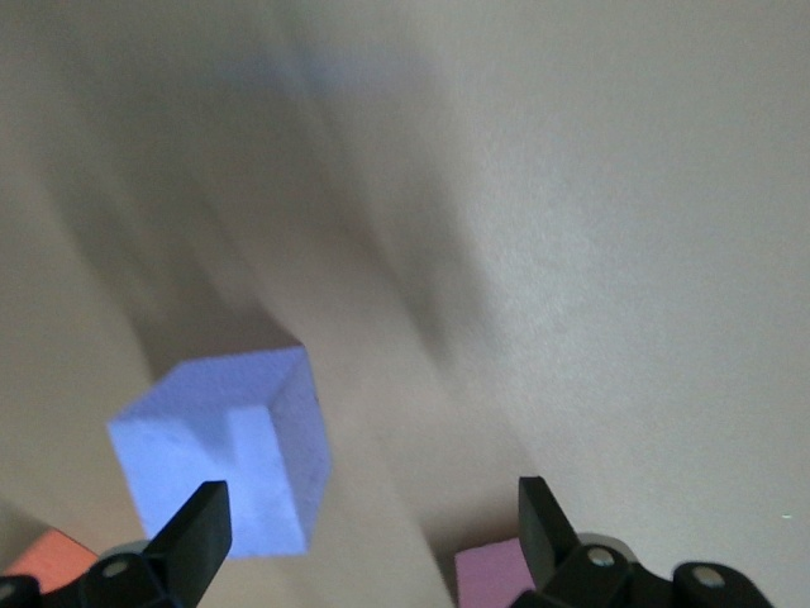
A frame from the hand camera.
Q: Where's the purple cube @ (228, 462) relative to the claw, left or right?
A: Left
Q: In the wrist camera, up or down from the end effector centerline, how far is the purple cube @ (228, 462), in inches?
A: Up by 0.2 inches
